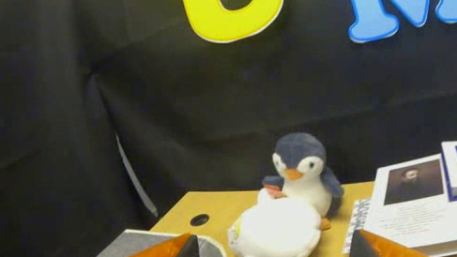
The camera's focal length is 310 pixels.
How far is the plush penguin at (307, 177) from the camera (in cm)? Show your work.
Real size ~ 15.1 cm
Opposite edges: (273, 162), (343, 193)
Size in pixels = sqrt((343 - 273)**2 + (193 - 162)**2) = 77 px
Distance from the camera = focal length * real size / size in pixels = 310 * 15.1 / 77 = 60.8 cm
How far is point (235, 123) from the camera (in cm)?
87.6
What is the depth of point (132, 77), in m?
0.99
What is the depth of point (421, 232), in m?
0.38
